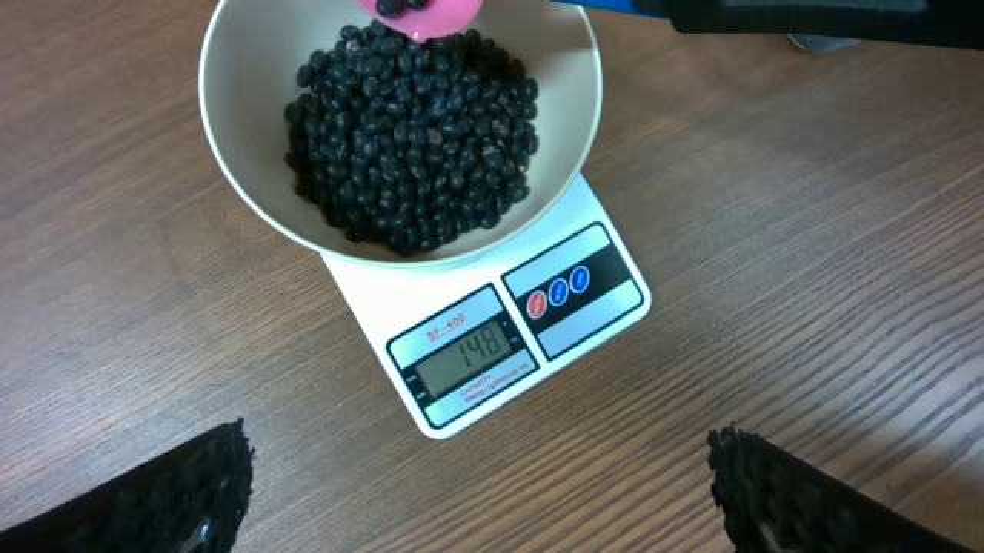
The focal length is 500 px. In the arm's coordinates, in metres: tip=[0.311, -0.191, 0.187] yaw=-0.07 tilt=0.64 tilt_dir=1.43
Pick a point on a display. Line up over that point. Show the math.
Display: pixel (463, 360)
Where the gripper would land: (473, 400)
Gap right in the picture ≈ -0.005 m
Gap up in the picture ≈ 0.021 m
Picture right, in the arm's axes = (cos(yaw), sin(yaw)) = (cos(-0.07), sin(-0.07)) = (0.998, -0.070)
Picture up, in the arm's axes = (-sin(yaw), cos(yaw)) = (0.070, 0.998)
Move = gap right × picture right + gap up × picture up = -0.005 × (0.998, -0.070) + 0.021 × (0.070, 0.998) = (-0.004, 0.021) m
Goal = tip + move = (0.311, -0.191) + (-0.004, 0.021) = (0.307, -0.170) m
Distance to move = √((-0.004)² + 0.021²) = 0.021 m
Lined up already (within 0.02 m)? 0.021 ≥ 0.02, so no
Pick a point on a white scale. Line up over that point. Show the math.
White scale: pixel (497, 320)
Where the gripper would land: (473, 400)
Gap right in the picture ≈ 0.012 m
Gap up in the picture ≈ 0.043 m
Picture right, in the arm's axes = (cos(yaw), sin(yaw)) = (cos(-0.07), sin(-0.07)) = (0.998, -0.070)
Picture up, in the arm's axes = (-sin(yaw), cos(yaw)) = (0.070, 0.998)
Move = gap right × picture right + gap up × picture up = 0.012 × (0.998, -0.070) + 0.043 × (0.070, 0.998) = (0.015, 0.042) m
Goal = tip + move = (0.311, -0.191) + (0.015, 0.042) = (0.326, -0.149) m
Distance to move = √(0.015² + 0.042²) = 0.045 m
Lined up already (within 0.02 m)? 0.045 ≥ 0.02, so no
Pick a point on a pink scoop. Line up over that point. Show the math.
Pink scoop: pixel (415, 22)
Where the gripper would land: (473, 400)
Gap right in the picture ≈ -0.028 m
Gap up in the picture ≈ 0.150 m
Picture right, in the arm's axes = (cos(yaw), sin(yaw)) = (cos(-0.07), sin(-0.07)) = (0.998, -0.070)
Picture up, in the arm's axes = (-sin(yaw), cos(yaw)) = (0.070, 0.998)
Move = gap right × picture right + gap up × picture up = -0.028 × (0.998, -0.070) + 0.150 × (0.070, 0.998) = (-0.017, 0.152) m
Goal = tip + move = (0.311, -0.191) + (-0.017, 0.152) = (0.294, -0.039) m
Distance to move = √((-0.017)² + 0.152²) = 0.153 m
Lined up already (within 0.02 m)? 0.153 ≥ 0.02, so no
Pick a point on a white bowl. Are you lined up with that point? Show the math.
White bowl: pixel (265, 36)
Where the gripper would land: (473, 400)
Gap right in the picture ≈ -0.102 m
Gap up in the picture ≈ 0.167 m
Picture right, in the arm's axes = (cos(yaw), sin(yaw)) = (cos(-0.07), sin(-0.07)) = (0.998, -0.070)
Picture up, in the arm's axes = (-sin(yaw), cos(yaw)) = (0.070, 0.998)
Move = gap right × picture right + gap up × picture up = -0.102 × (0.998, -0.070) + 0.167 × (0.070, 0.998) = (-0.090, 0.174) m
Goal = tip + move = (0.311, -0.191) + (-0.090, 0.174) = (0.221, -0.017) m
Distance to move = √((-0.090)² + 0.174²) = 0.196 m
Lined up (within 0.02 m)? 0.196 ≥ 0.02, so no
